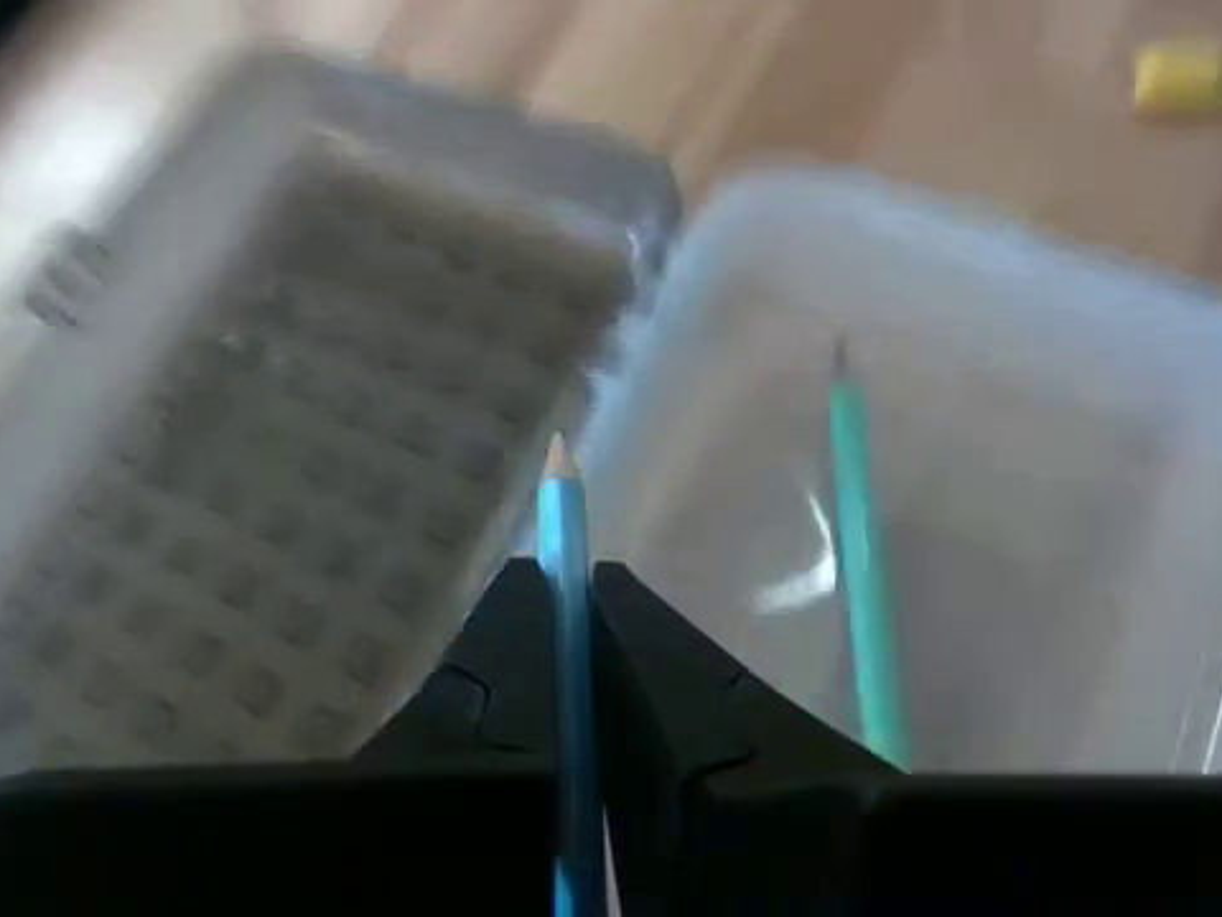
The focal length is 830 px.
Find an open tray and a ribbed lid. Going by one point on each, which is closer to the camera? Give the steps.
Open tray: at (1014, 561), depth ≈ 16.6 cm
Ribbed lid: at (240, 459), depth ≈ 20.4 cm
Comparison: 16.6 < 20.4
Answer: open tray
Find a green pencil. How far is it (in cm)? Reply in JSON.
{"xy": [861, 574], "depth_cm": 16.8}
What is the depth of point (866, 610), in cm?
16.6
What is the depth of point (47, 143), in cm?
26.4
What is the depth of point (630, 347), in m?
0.183
